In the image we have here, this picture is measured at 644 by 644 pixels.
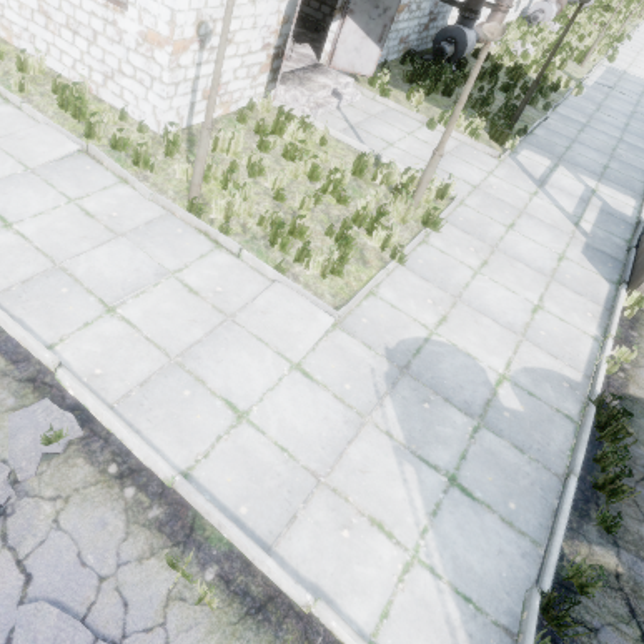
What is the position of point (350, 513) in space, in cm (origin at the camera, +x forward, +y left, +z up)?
(530, -21, -176)

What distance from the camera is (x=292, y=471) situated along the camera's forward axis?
5382 mm

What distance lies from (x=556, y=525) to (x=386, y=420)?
1.85 metres

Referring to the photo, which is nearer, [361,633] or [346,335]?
[361,633]

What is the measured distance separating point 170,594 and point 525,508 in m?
3.69

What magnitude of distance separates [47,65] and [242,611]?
10465mm

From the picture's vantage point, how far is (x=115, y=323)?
231 inches

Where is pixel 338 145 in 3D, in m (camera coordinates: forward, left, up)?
(10.98, -0.29, 3.72)

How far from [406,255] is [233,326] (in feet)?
9.90

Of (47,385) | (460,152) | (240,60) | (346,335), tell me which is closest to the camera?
(47,385)

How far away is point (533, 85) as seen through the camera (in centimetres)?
1394

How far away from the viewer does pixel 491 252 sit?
9.67 metres

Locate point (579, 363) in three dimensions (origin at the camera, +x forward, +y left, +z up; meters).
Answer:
(8.15, -3.49, -0.51)

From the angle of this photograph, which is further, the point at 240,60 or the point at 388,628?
the point at 240,60

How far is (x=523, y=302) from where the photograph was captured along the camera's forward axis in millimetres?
8835

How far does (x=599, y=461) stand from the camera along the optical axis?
682cm

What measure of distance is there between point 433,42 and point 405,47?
1285 millimetres

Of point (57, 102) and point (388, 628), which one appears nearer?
point (388, 628)

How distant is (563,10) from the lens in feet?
107

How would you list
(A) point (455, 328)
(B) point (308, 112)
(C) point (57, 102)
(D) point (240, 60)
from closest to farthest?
(A) point (455, 328), (C) point (57, 102), (D) point (240, 60), (B) point (308, 112)

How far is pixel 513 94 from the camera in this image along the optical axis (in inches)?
652

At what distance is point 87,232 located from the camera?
675 centimetres

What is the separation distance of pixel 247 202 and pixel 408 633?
20.0ft
